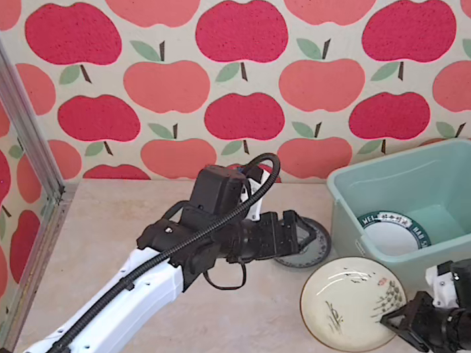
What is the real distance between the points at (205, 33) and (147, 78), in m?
0.16
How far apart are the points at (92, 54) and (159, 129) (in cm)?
22.2
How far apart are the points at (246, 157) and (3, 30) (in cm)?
57.6
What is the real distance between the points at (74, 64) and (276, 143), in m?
0.48
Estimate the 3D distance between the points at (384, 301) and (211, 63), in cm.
60.0
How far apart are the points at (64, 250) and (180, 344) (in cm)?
38.1
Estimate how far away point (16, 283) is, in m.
1.10
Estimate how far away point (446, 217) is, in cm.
118.0
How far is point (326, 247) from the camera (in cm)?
110.6
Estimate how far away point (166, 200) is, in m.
1.22
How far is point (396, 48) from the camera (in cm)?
100.1
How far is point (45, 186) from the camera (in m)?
1.23
